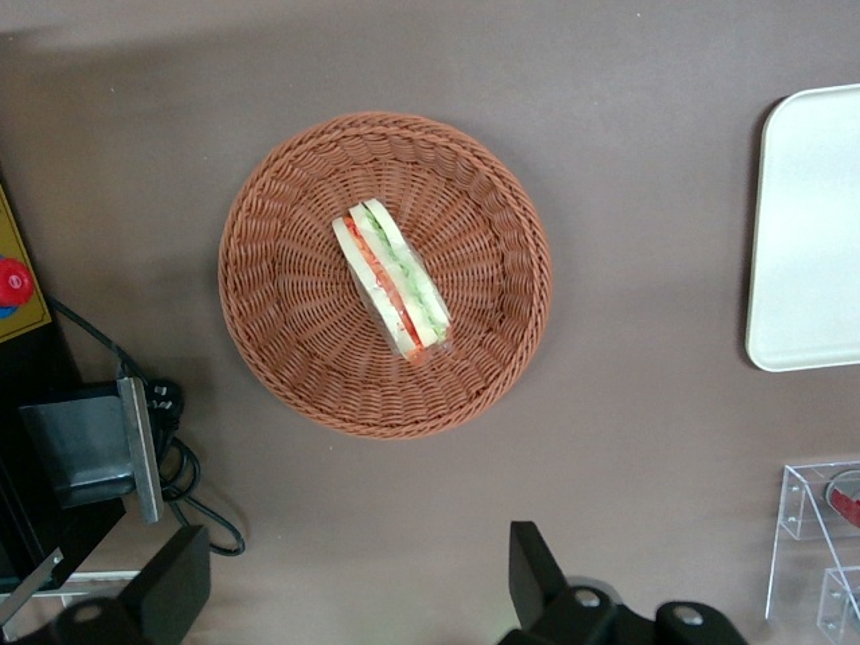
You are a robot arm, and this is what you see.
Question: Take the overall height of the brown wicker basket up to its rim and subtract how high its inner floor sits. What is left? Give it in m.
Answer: 0.04

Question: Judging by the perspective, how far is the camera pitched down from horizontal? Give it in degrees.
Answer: 74

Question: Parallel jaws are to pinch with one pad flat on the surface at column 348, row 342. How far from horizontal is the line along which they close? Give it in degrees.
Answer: 86

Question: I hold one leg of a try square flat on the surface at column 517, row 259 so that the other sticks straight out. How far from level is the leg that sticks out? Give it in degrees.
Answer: 25

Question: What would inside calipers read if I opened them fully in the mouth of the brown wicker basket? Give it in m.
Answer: 0.27

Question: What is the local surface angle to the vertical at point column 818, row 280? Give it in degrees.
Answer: 89

